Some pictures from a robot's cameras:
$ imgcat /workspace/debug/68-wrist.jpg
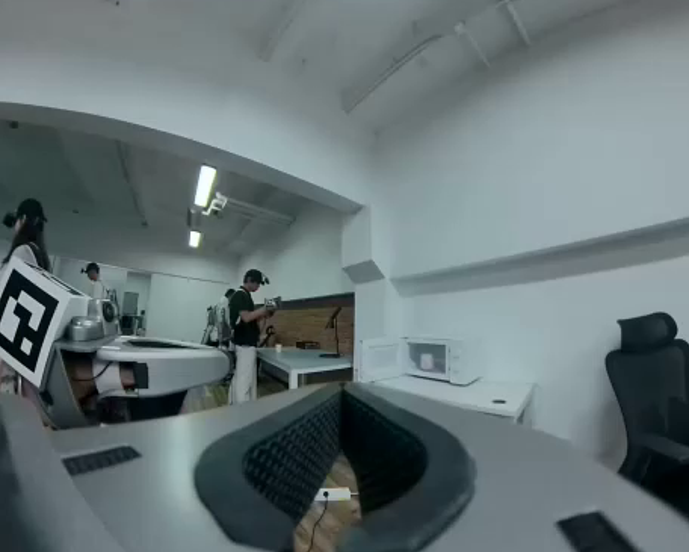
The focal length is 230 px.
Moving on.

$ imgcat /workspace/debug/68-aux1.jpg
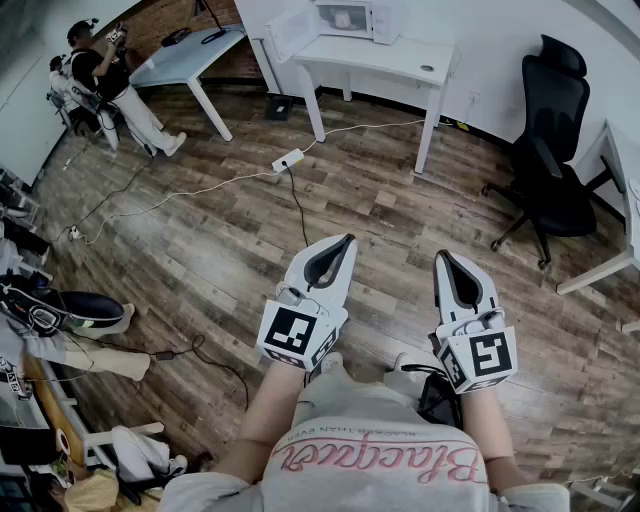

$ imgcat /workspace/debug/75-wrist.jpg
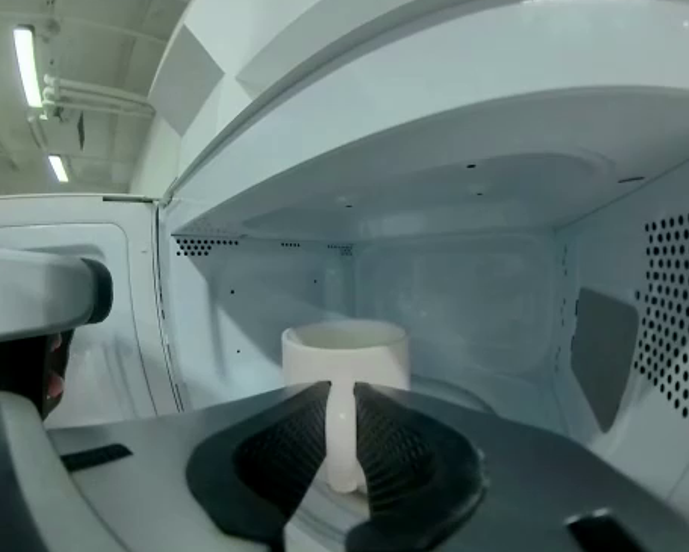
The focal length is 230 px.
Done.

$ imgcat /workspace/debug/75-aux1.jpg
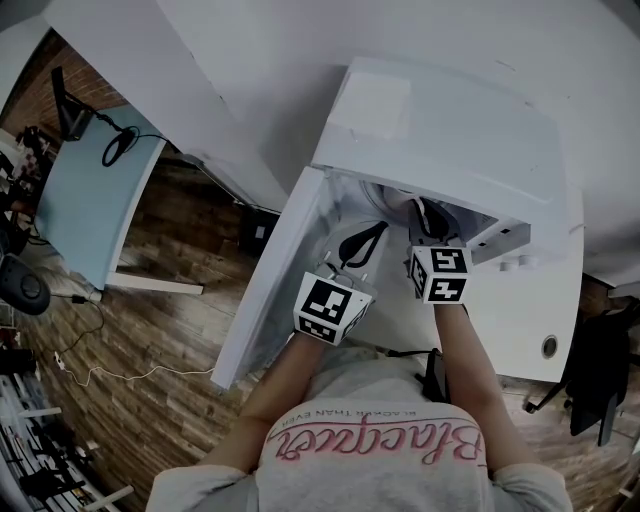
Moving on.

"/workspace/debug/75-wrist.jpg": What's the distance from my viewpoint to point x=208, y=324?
0.20 meters
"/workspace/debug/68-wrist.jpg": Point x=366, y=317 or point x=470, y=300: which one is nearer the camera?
point x=470, y=300
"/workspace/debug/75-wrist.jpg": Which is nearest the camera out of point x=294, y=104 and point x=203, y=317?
point x=294, y=104
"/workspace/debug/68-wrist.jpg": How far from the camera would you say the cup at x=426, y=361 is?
1.36 meters
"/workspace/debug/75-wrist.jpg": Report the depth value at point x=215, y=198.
0.10 meters
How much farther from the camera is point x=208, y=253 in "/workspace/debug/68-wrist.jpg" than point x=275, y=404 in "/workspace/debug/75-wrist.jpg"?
5.66 meters
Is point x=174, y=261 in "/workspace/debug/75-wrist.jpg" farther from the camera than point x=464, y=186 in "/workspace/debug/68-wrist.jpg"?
no
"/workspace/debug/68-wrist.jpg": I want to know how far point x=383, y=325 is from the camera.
1.83 meters
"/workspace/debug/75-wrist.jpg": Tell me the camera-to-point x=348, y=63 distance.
0.05 meters
